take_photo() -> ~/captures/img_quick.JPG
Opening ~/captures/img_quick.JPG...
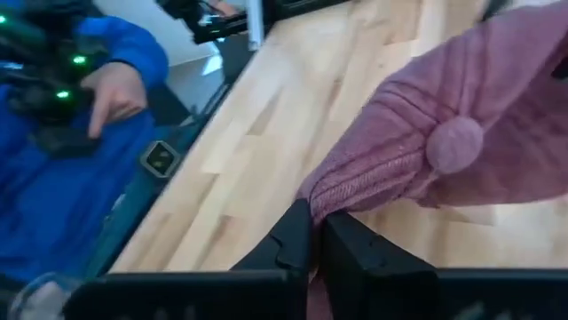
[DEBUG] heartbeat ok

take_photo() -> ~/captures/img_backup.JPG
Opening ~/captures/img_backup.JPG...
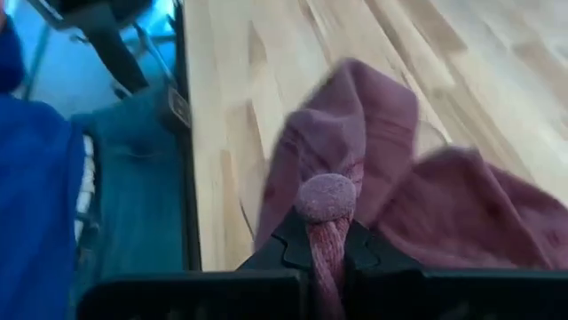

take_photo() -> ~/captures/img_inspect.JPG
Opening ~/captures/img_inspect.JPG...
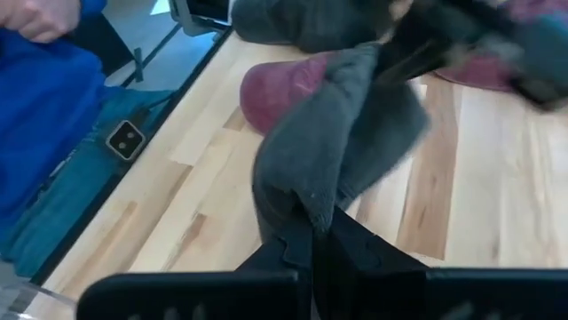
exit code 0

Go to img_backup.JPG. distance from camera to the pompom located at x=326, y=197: 82 millimeters.
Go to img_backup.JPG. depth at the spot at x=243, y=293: 34 millimeters.
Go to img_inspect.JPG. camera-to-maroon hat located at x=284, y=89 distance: 370 millimeters.
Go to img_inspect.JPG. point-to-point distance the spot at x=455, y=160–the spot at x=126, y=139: 423 millimeters.
